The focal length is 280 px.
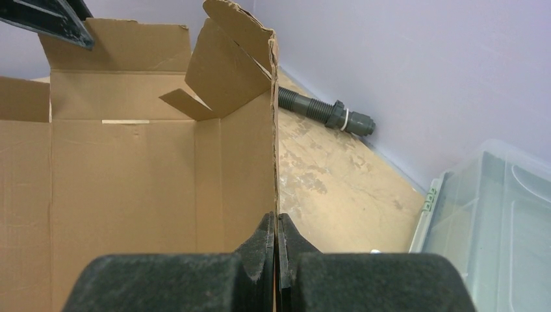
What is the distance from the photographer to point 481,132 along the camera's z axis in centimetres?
50.6

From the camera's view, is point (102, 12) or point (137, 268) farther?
point (102, 12)

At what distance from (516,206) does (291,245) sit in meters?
0.359

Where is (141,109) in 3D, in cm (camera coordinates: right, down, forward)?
(-18.1, -6.6, 36.6)

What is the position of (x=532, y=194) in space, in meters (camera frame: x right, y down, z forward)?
(0.311, 0.043, 0.344)

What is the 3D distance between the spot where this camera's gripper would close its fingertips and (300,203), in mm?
397

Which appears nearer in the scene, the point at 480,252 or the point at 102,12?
the point at 480,252

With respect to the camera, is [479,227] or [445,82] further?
[445,82]

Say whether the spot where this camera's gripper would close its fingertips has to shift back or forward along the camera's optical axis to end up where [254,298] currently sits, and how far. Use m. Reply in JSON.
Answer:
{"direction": "back", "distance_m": 0.100}

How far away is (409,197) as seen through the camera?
1.939 ft

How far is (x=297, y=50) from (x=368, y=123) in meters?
0.316

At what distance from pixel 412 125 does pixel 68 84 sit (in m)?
0.611

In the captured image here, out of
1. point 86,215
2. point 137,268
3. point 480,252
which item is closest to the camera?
point 137,268

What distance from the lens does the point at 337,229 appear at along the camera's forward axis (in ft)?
1.678

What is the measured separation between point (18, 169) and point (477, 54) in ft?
2.246

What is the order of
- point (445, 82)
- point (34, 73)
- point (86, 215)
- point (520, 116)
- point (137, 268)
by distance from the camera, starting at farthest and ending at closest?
point (34, 73) → point (445, 82) → point (520, 116) → point (86, 215) → point (137, 268)

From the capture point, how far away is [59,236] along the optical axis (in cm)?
33.4

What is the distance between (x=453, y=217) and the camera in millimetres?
362

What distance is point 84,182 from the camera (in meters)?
0.347

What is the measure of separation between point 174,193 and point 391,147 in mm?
507

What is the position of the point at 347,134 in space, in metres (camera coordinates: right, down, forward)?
(0.164, -0.063, 0.698)

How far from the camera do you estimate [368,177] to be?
2.005 ft

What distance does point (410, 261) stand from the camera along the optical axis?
0.033m

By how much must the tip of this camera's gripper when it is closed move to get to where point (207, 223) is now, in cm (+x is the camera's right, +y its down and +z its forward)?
(-9.0, 5.3, 20.5)

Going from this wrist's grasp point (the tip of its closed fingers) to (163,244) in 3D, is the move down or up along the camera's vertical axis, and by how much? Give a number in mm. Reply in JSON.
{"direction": "down", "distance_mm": 80}

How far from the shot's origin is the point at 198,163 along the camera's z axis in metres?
0.370

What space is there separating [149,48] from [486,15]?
51.2 centimetres
